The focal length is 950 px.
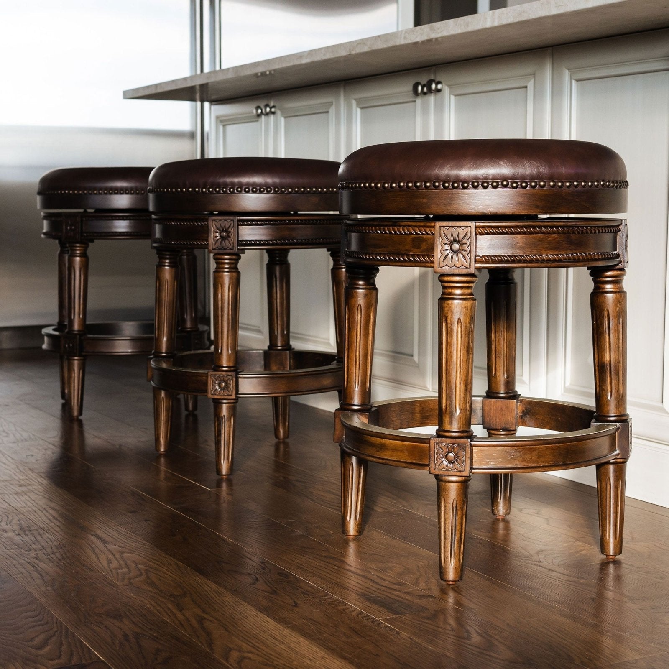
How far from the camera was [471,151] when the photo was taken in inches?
47.6

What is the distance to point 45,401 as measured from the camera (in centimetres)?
265

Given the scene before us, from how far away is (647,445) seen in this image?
1.70m

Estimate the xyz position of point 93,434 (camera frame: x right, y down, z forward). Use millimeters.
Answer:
(-570, 235, 2242)

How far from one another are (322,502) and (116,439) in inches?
28.1

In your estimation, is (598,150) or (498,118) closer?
(598,150)

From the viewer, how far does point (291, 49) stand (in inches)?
140

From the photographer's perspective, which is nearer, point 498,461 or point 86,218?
point 498,461

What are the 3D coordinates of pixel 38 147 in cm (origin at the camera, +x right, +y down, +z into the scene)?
(-117, -74, 375)

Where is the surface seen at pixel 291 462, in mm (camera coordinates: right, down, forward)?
(-89, 265, 1965)

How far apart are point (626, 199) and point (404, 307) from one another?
3.18ft

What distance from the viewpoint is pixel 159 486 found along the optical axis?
1779 millimetres

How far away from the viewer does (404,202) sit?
1.25 metres

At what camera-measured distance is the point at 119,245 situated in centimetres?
393

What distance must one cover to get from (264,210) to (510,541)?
2.42 ft

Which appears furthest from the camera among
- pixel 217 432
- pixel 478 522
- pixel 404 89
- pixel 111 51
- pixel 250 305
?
pixel 111 51

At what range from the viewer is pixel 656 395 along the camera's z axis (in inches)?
65.8

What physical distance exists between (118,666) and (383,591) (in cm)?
37

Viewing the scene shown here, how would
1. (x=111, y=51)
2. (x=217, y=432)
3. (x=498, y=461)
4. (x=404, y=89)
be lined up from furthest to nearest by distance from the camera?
(x=111, y=51) > (x=404, y=89) > (x=217, y=432) > (x=498, y=461)

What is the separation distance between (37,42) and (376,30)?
1.46 metres

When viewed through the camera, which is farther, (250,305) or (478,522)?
(250,305)

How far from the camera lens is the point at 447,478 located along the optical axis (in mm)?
1248

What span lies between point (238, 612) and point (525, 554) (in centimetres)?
46
